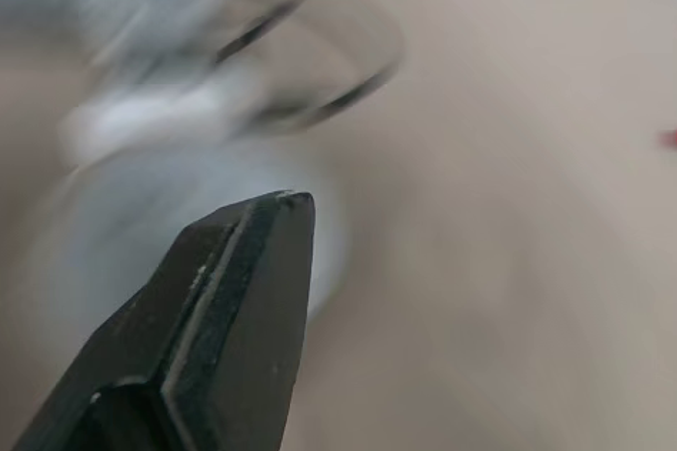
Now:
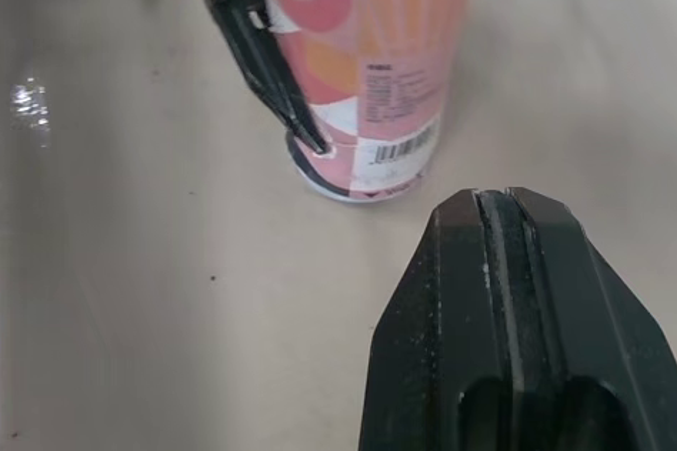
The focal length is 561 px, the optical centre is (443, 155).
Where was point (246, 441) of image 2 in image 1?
out of view
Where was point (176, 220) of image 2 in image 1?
out of view
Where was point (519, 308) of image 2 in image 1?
on the gripper
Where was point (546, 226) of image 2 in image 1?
on the gripper
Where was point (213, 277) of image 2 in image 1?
out of view
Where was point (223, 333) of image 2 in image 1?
out of view
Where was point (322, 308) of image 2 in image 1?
out of view
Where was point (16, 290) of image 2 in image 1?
out of view
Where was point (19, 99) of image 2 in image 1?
out of view
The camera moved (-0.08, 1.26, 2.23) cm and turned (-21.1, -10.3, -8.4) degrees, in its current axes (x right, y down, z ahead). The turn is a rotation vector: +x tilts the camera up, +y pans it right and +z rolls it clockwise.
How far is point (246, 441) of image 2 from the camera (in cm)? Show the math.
Match in image 1: out of view, so can't triangulate
Depth by eye ~ 20.9 cm
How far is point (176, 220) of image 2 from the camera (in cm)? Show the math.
Match in image 1: out of view, so can't triangulate
Depth by eye ~ 24.3 cm
